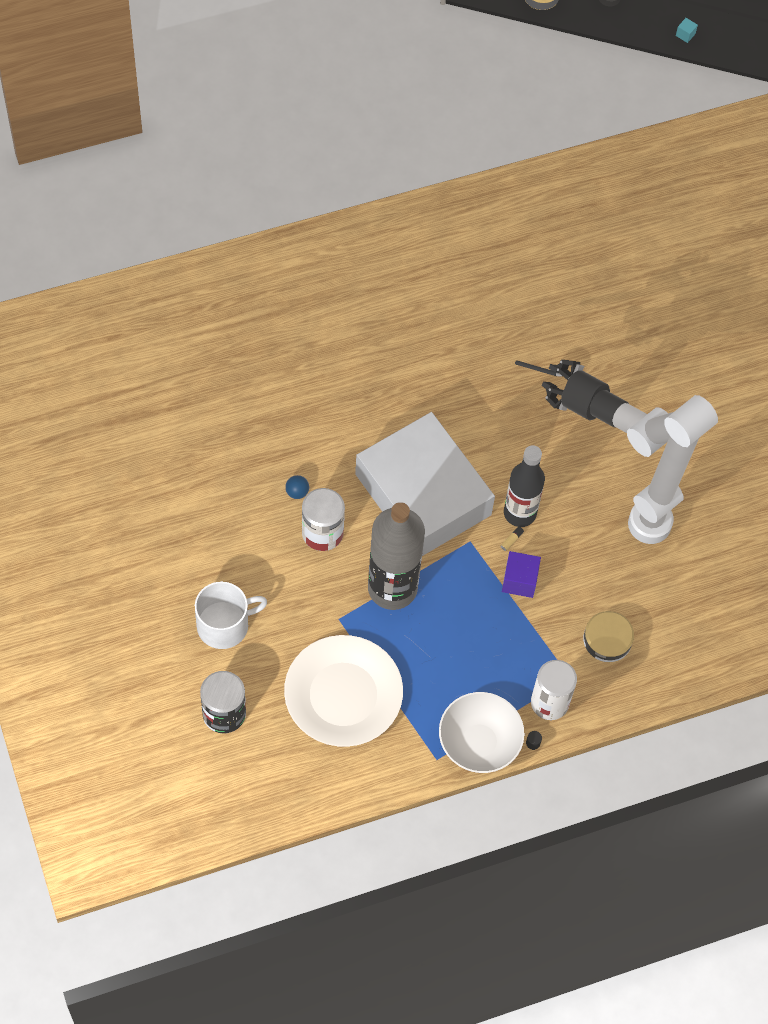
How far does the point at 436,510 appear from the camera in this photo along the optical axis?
3852 millimetres

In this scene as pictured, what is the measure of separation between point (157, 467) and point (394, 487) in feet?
1.428

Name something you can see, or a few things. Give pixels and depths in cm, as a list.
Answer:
- mug (224, 614): 383.5 cm
- ball (297, 487): 390.5 cm

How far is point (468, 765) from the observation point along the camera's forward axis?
146.35 inches

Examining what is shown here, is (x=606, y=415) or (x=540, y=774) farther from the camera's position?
(x=540, y=774)

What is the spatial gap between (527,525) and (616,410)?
290 millimetres

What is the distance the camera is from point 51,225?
494.3 cm

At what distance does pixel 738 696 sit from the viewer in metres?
3.809

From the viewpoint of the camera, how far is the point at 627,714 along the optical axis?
12.425 ft

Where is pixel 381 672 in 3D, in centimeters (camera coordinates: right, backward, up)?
(-0.4, -379.1, -27.6)

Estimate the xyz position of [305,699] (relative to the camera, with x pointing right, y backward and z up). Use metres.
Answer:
(-0.134, -3.769, -0.320)

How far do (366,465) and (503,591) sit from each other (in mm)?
327

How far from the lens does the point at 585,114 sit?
5.128 metres

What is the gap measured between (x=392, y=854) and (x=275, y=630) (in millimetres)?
728

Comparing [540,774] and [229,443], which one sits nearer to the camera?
[229,443]

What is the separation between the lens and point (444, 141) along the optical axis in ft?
16.668

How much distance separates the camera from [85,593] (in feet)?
12.619
